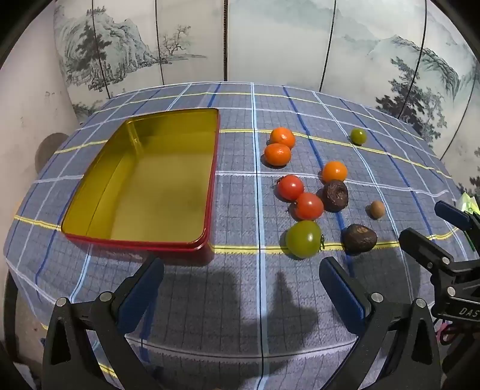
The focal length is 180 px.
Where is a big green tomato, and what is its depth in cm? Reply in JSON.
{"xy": [304, 238], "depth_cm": 16.0}
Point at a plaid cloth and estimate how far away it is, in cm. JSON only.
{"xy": [240, 300], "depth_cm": 15.2}
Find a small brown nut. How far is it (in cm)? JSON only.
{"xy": [376, 209], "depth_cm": 19.9}
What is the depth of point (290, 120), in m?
0.355
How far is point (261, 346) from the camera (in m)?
0.121
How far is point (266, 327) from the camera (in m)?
0.135
